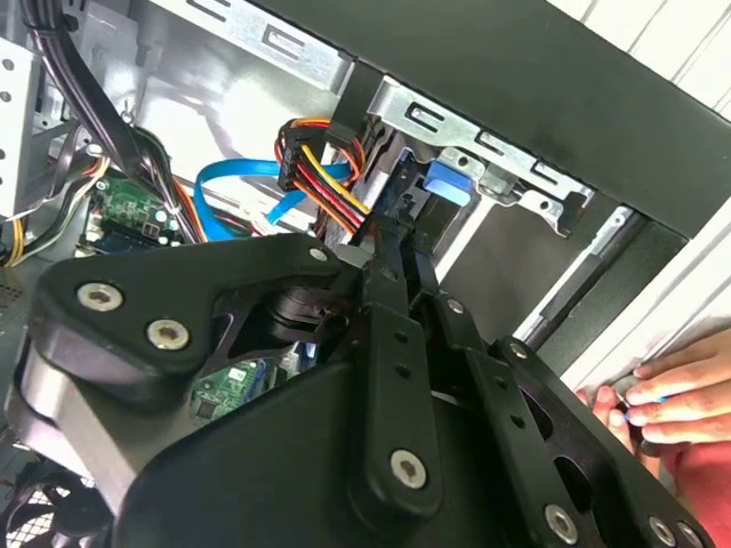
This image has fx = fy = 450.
Prompt: How far off is the surface at (565, 391) from whoever took this picture?
Response: 4.4 inches.

Prompt: Need depth of the surface at (292, 389) from the camera.
Response: 3.1 inches, roughly.

Prompt: Can you tell how far the surface at (561, 491) is from the camera?
Response: I'd estimate 2.9 inches.

